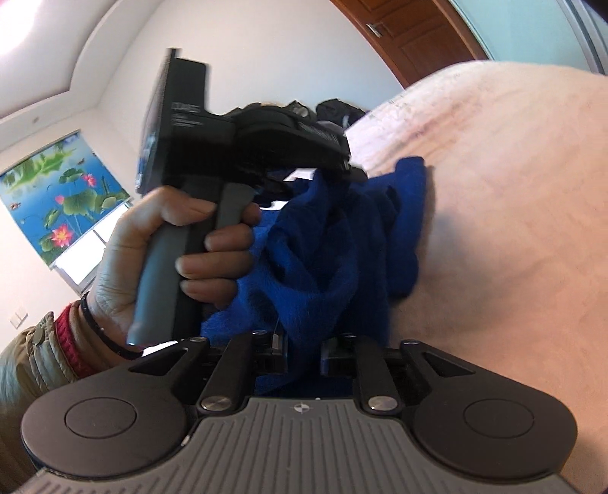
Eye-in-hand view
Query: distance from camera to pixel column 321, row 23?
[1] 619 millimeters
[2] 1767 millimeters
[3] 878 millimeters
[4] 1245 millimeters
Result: [2]
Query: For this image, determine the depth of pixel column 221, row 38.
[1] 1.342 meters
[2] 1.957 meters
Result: [2]
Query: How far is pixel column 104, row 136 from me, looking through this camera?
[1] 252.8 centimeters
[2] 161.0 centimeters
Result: [1]
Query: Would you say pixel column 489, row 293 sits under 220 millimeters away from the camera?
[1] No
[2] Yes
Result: [2]
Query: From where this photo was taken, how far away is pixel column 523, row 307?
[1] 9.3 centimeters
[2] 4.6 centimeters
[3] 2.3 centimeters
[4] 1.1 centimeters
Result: [1]
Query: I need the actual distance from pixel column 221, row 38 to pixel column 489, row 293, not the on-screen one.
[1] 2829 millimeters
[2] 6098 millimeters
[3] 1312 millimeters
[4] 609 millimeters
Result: [1]
